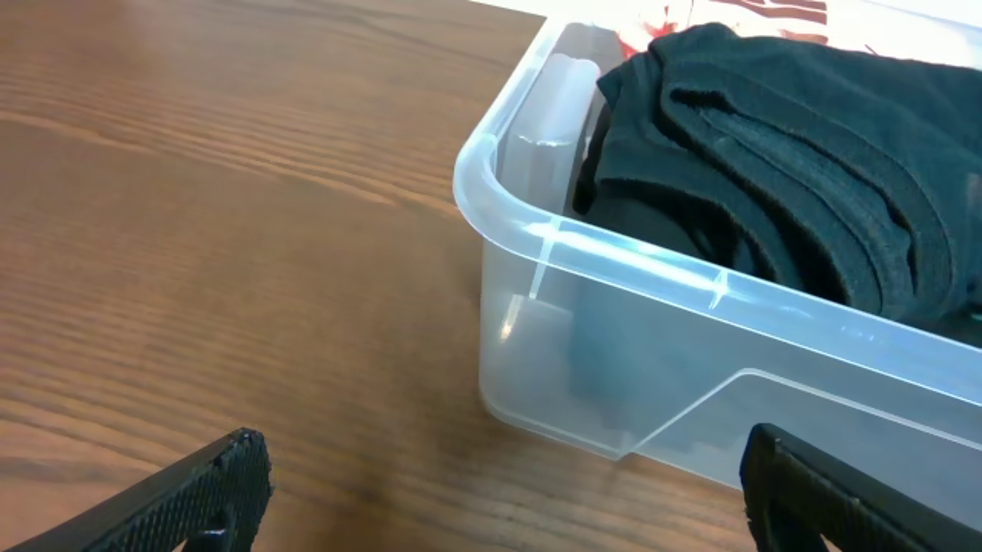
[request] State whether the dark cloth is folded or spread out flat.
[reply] Folded
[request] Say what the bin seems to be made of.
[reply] Translucent plastic
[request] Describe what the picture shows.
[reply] A clear plastic bin holding dark folded fabric sits on a brown wood-grain surface, with two black gripper fingers visible at the bottom edge.
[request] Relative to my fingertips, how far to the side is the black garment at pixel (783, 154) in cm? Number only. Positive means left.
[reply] -9.7
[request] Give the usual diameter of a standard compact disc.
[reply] 12 centimetres
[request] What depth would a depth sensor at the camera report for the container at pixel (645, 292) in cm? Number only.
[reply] 12.1
